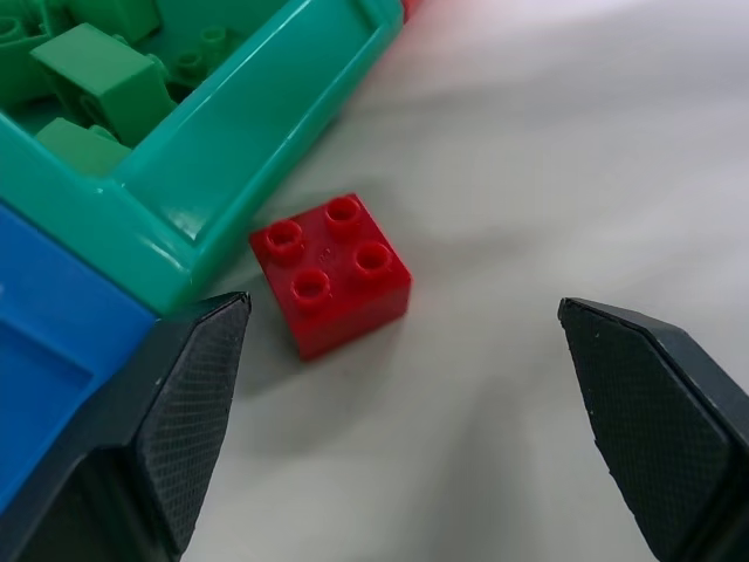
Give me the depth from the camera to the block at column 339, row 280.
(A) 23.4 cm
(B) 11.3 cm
B
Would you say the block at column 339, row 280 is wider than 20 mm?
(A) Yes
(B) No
A
